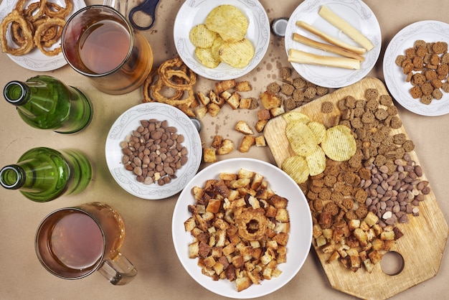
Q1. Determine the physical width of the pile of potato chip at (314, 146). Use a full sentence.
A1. The physical width of the pile of potato chip at (314, 146) comes out to 11.1cm.

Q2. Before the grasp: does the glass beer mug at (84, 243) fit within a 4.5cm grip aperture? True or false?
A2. False.

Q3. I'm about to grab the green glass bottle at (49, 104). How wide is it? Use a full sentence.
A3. Measured across, the green glass bottle at (49, 104) comes to 7.2cm.

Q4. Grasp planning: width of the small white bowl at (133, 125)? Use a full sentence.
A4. The true width of the small white bowl at (133, 125) is 14.3cm.

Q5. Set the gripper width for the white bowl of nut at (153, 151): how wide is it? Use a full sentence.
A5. In reality, the white bowl of nut at (153, 151) is 14.4cm wide.

